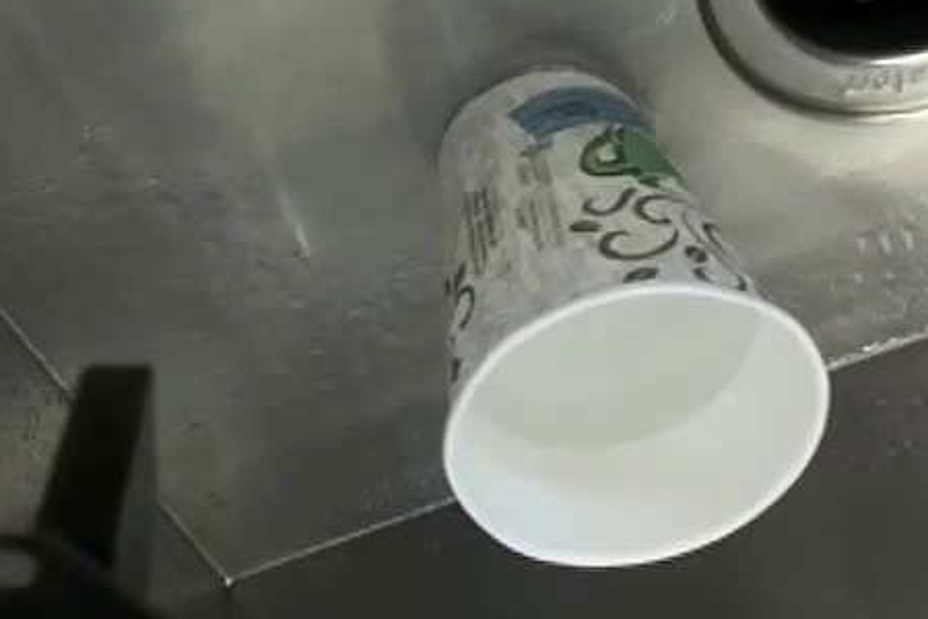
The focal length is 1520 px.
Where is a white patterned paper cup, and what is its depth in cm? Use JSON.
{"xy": [640, 374], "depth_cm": 35.4}
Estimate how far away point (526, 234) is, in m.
0.352
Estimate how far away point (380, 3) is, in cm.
40.0
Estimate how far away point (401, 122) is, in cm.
42.2
